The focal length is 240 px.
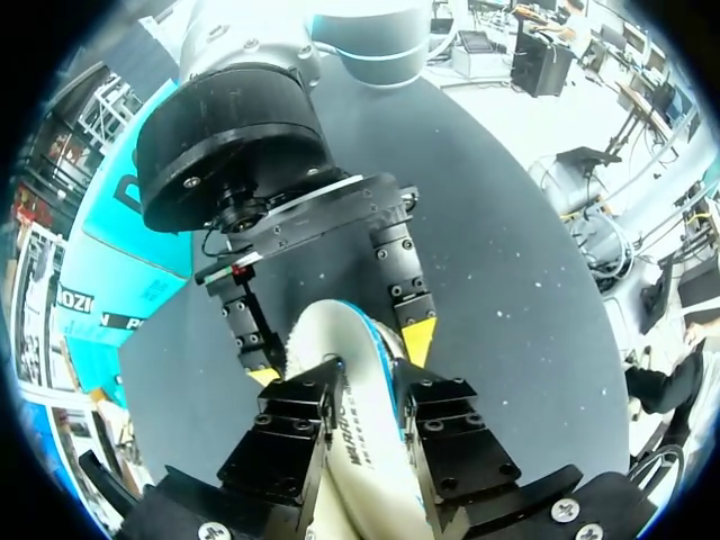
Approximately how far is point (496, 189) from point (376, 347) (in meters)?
0.17

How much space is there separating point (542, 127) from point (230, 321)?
6.034 feet

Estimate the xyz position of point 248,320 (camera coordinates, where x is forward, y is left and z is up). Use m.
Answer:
(0.123, 0.069, -0.025)

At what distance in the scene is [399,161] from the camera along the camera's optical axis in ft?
0.67

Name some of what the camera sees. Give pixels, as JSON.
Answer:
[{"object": "white insole", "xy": [360, 456]}]

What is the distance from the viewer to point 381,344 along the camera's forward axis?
0.10 m

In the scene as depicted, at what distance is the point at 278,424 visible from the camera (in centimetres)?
6.5

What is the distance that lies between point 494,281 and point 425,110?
0.21 m

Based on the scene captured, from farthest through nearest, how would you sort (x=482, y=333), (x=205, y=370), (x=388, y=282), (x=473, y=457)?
(x=205, y=370) → (x=482, y=333) → (x=388, y=282) → (x=473, y=457)

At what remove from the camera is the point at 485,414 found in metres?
0.13

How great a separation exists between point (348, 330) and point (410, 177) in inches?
5.90

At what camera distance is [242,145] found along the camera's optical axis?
0.04 meters

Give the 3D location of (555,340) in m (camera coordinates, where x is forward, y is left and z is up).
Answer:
(0.135, -0.143, -0.048)

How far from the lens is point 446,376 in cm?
14.7

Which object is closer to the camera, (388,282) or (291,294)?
(388,282)

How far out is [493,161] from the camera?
7.36 inches

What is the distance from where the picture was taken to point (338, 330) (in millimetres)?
115

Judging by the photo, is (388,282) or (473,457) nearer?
(473,457)
